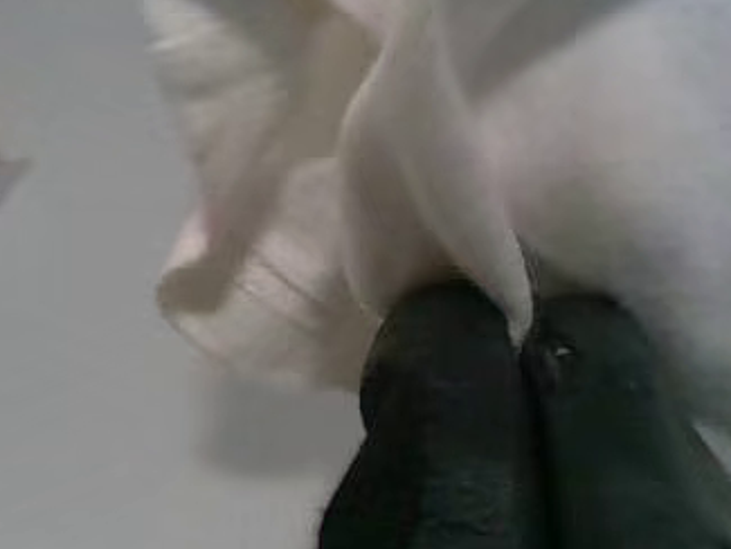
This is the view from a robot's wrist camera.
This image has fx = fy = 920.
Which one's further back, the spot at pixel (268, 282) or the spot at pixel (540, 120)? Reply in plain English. Depth comparison of the spot at pixel (268, 282) and the spot at pixel (540, 120): the farther is the spot at pixel (268, 282).
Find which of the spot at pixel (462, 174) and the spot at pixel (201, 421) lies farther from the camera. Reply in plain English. Between the spot at pixel (462, 174) and the spot at pixel (201, 421), the object deeper in the scene is the spot at pixel (201, 421).
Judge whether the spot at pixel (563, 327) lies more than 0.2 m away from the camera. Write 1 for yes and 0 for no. 0
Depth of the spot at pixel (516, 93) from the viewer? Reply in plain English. The estimated depth of the spot at pixel (516, 93) from the camera is 0.080 m.
